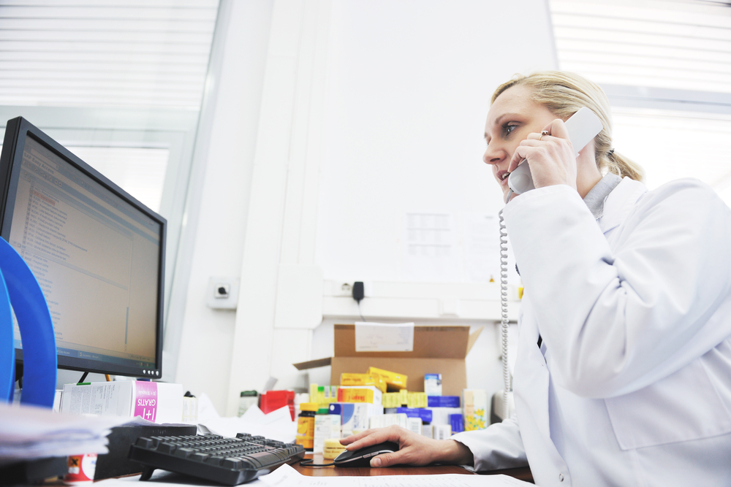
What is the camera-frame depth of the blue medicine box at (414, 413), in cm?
132.4
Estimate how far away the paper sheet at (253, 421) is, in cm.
119.5
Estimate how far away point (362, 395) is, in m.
1.165
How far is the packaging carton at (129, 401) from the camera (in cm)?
68.5
